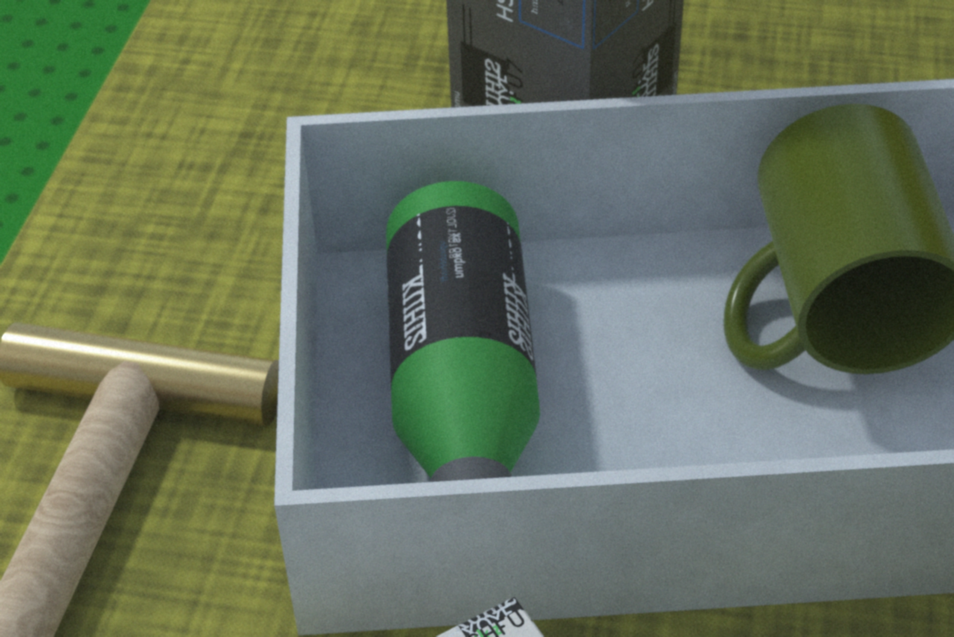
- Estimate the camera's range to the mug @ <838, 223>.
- 24 in
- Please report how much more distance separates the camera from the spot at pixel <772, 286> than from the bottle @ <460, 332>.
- 4 in
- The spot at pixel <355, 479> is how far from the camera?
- 25 in
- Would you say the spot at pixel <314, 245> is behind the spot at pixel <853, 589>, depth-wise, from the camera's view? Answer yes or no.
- yes
